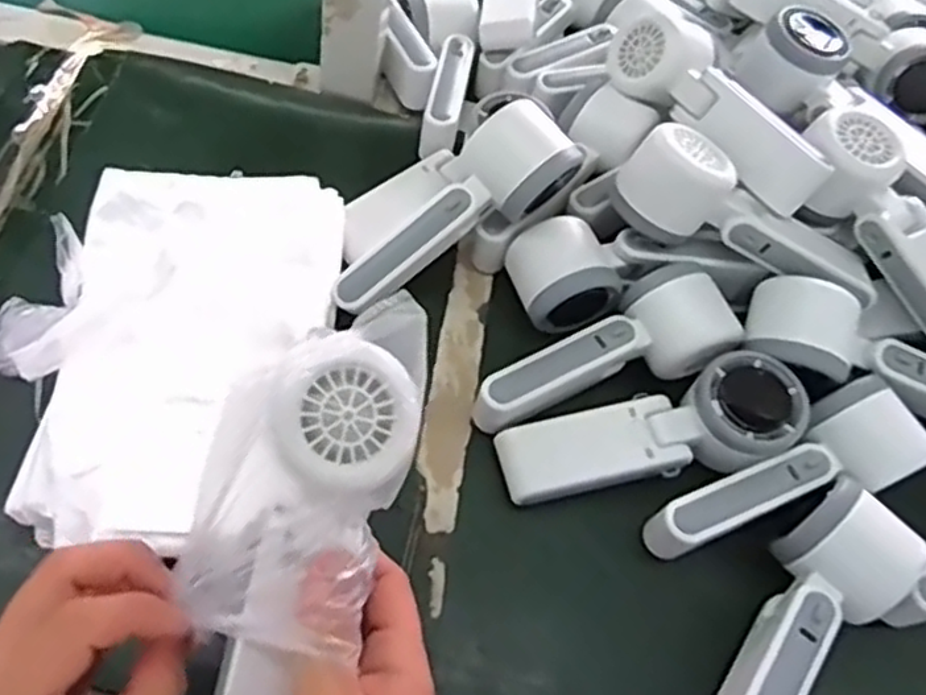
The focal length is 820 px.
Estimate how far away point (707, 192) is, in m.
0.471
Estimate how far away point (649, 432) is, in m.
0.432
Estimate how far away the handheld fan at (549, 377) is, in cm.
48.4
